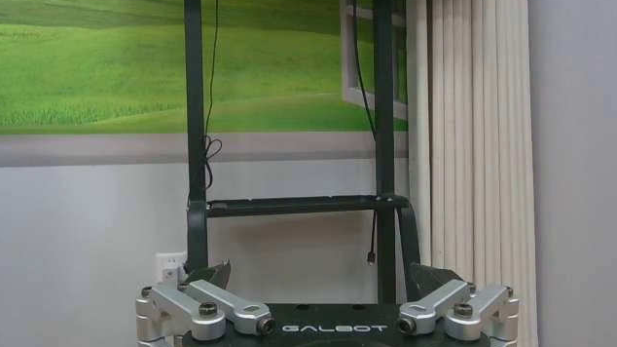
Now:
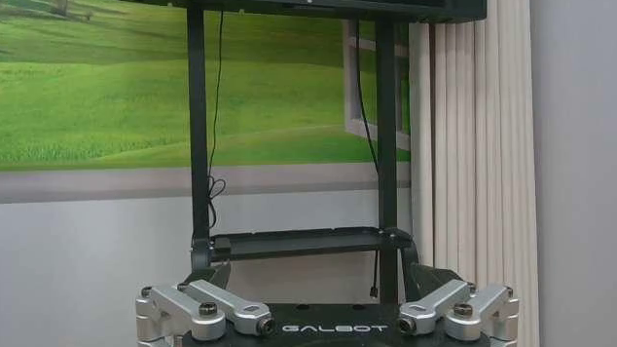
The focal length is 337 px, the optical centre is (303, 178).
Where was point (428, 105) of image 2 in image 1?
[426, 72]
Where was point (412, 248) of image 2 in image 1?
[409, 210]
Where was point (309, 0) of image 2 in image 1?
out of view
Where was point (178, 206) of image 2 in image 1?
[174, 171]
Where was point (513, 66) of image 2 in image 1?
[511, 34]
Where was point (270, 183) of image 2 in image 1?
[267, 151]
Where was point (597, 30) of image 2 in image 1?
out of view
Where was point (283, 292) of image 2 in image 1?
[280, 261]
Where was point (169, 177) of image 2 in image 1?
[165, 143]
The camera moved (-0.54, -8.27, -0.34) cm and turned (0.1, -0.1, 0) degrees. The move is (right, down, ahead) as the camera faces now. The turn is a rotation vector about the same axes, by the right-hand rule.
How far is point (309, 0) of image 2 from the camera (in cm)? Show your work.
Match in image 1: out of view, so can't triangulate
Depth ≈ 68.8 cm
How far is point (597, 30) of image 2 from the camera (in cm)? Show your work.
Match in image 1: out of view, so can't triangulate
Depth ≈ 76.5 cm
